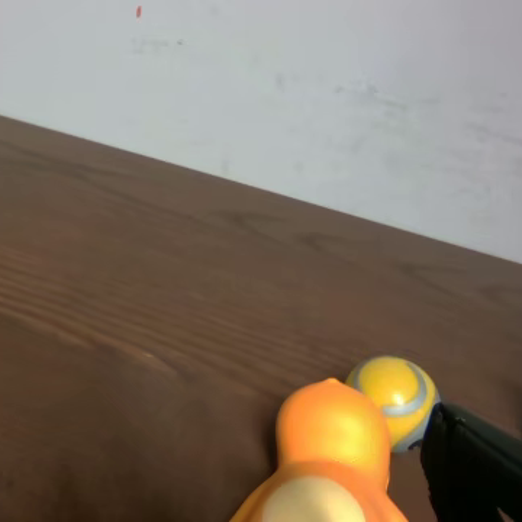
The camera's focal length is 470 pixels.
Query: to reach the ball do the jaws go right?
Result: yes
Query: If I wanted my jaws lined up with the orange toy, how far would I slide sideways? Use cm.
Result: right: 5.8cm
Query: The orange toy: how far in front of the fingers, along the direction the hand points? Use cm.
Result: 6.8cm
Query: how far away is the ball from the camera in this shot
Use cm.
Result: 28.3cm
